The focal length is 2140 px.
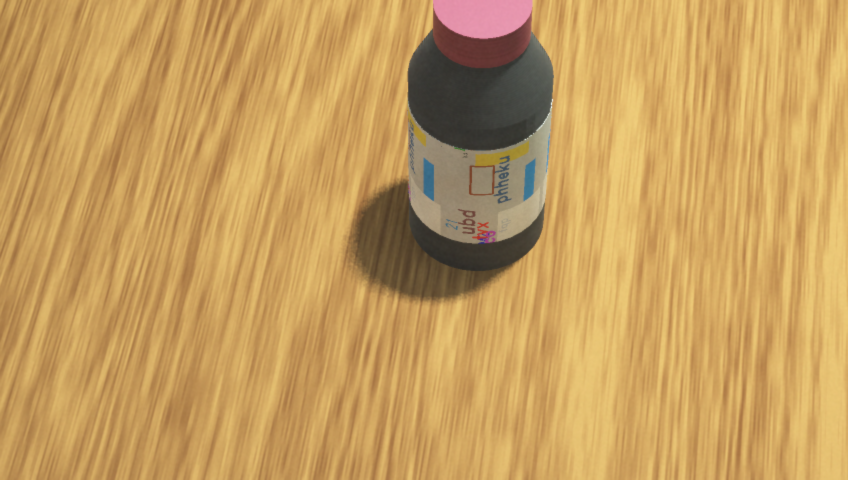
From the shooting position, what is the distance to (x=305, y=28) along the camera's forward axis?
0.780 metres

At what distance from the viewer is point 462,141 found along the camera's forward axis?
0.661 metres

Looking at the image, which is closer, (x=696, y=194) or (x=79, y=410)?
(x=79, y=410)

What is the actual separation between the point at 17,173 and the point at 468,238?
161 millimetres

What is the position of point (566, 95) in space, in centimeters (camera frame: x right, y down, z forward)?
(5.1, -5.1, 76.0)

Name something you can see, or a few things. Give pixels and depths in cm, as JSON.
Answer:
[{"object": "bottle", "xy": [479, 134], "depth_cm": 65.7}]

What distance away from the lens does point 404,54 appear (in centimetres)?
77.3

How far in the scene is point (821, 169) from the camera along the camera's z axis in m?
0.739

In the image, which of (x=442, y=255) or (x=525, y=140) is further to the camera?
(x=442, y=255)

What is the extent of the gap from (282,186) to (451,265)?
2.65 inches

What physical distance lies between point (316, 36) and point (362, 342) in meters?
0.137

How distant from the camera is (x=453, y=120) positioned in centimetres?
65.6

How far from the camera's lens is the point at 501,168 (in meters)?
0.671

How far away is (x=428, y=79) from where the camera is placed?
2.156ft

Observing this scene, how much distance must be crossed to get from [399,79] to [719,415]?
0.176 metres

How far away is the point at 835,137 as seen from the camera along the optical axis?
2.454ft

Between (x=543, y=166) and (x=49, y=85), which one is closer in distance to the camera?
(x=543, y=166)

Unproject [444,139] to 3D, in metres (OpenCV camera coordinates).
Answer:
(0.006, -0.031, 0.664)
